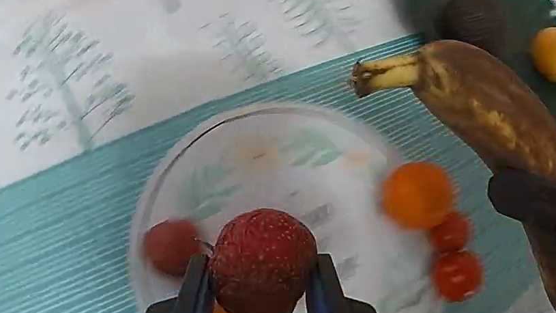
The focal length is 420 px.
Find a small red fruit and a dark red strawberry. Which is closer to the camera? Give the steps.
Small red fruit: at (170, 243), depth: about 21.1 cm
Dark red strawberry: at (265, 253), depth: about 10.7 cm
Depths: 10.7 < 21.1
Closer to the camera: dark red strawberry
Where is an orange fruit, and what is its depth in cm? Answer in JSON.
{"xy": [417, 194], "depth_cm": 23.7}
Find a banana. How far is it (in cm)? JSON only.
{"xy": [466, 86], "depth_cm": 13.4}
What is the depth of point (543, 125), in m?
0.133
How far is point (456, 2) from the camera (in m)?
0.297
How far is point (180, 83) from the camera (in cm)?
28.3
